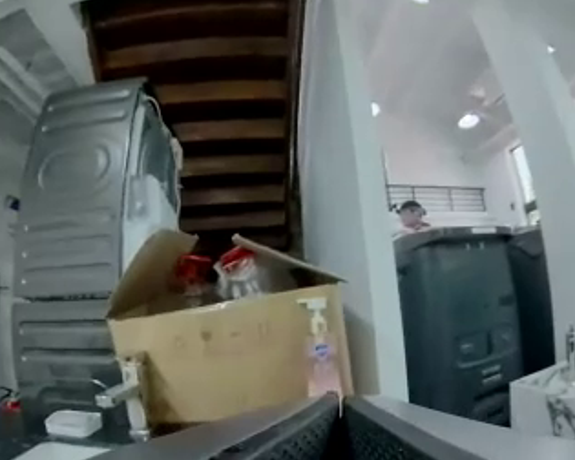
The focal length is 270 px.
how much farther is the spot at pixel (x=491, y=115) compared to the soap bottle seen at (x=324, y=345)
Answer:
298.1 centimeters farther.
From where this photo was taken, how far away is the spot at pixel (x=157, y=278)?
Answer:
I'd say 79.5 centimeters.
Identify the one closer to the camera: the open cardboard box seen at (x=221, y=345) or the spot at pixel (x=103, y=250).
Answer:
The open cardboard box seen at (x=221, y=345), by the look of it.
